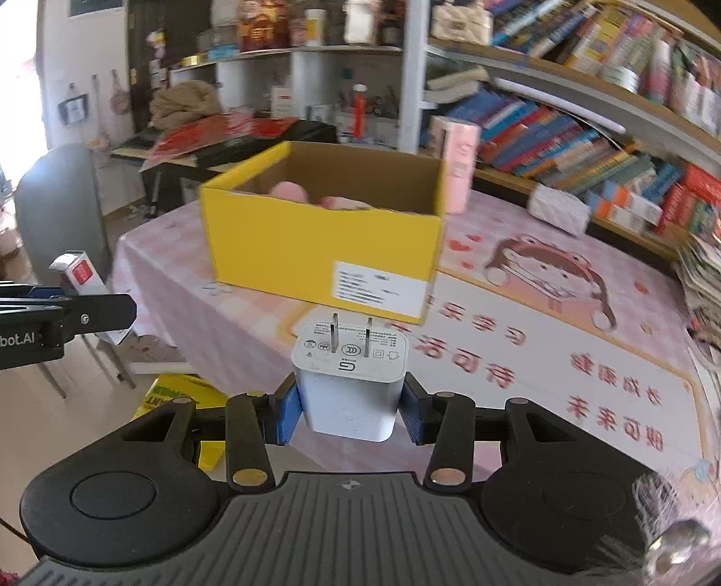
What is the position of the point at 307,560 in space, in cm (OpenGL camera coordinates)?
(-0.6, -3.7, -3.7)

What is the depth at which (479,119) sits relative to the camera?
0.66 m

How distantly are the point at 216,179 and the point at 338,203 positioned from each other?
0.442 ft

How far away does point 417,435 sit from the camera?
0.314 ft

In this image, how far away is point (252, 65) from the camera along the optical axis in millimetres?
1051

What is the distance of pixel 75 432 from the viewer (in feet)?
2.87

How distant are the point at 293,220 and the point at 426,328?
163 millimetres

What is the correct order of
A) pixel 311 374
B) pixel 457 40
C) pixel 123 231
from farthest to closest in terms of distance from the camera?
pixel 123 231 > pixel 457 40 > pixel 311 374

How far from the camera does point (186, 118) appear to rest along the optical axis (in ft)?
3.19

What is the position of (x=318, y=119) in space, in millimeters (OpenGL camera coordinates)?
(-92, 571, -961)

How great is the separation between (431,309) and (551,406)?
0.527 ft

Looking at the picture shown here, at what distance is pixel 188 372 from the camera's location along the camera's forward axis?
1099mm

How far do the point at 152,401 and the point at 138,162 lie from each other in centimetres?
80.5

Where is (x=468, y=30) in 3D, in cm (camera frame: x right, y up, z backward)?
(24.5, 54.4, -48.8)

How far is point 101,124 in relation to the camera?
5.590 feet

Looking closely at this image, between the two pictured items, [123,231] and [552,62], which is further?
[123,231]

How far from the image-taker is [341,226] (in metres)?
0.28

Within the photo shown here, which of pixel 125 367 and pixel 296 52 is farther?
pixel 125 367

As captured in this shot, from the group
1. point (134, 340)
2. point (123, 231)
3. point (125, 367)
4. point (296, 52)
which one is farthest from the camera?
point (123, 231)

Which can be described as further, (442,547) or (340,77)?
(340,77)

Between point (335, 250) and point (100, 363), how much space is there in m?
1.38

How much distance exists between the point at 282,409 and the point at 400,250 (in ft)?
0.68

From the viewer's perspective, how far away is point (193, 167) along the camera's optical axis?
724 mm
